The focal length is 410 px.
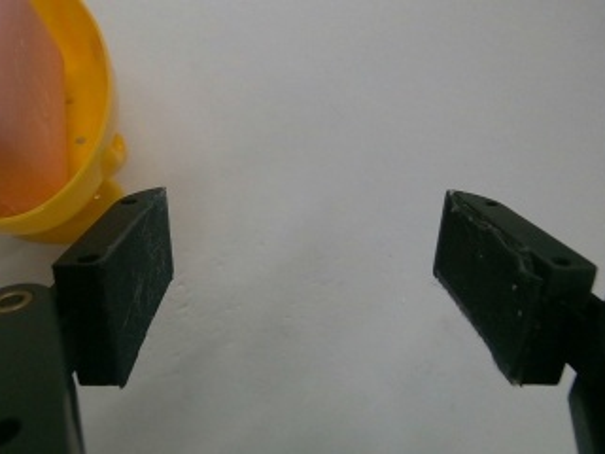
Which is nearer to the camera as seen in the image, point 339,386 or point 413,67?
point 339,386

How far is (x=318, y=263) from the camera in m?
0.173

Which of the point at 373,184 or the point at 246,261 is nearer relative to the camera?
the point at 246,261

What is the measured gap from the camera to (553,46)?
0.984 ft

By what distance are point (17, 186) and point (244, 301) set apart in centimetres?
8.6

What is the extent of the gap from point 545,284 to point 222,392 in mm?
107

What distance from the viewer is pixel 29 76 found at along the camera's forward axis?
12.1 centimetres

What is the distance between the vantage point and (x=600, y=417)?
6.9cm

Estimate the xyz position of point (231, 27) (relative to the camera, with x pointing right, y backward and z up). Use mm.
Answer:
(-44, -249, 123)

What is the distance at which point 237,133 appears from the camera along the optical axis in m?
0.204

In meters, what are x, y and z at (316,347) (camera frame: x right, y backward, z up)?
(0.005, -0.155, -0.045)

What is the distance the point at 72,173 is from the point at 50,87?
1.20 inches

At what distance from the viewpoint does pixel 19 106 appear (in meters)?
0.111

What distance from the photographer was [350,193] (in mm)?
197

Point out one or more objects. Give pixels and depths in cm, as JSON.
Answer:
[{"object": "yellow dish", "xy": [87, 123], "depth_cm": 16.0}]

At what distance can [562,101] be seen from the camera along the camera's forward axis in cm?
26.8

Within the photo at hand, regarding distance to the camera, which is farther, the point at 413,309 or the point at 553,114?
the point at 553,114

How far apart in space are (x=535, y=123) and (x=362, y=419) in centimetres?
20.5
